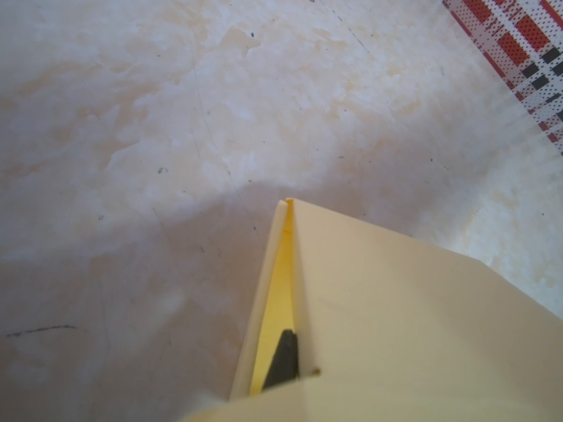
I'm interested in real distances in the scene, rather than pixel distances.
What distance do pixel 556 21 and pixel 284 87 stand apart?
580mm

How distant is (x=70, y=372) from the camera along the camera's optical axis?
0.118 m

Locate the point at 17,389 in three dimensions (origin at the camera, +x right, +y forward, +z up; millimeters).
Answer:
(-112, 111, -71)

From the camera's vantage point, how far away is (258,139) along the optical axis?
196mm

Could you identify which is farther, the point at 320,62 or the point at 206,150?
the point at 320,62

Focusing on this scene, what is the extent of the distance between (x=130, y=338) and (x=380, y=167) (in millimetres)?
232

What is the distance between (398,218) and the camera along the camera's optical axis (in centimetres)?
21.9

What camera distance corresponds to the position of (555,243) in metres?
0.304

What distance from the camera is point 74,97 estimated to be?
0.160 m

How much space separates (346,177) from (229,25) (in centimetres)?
17.5

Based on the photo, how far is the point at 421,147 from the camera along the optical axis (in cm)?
27.0

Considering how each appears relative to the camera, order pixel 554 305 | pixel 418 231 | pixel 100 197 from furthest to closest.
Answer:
pixel 554 305
pixel 418 231
pixel 100 197

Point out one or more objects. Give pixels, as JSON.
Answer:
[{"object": "broad panel", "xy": [431, 309]}]

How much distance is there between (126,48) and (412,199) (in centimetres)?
27.4

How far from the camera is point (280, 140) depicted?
0.204m

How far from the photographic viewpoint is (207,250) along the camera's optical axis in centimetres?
15.5

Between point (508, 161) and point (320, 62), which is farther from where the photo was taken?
point (508, 161)

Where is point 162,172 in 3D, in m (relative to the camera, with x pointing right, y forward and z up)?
(-0.077, 0.162, 0.024)
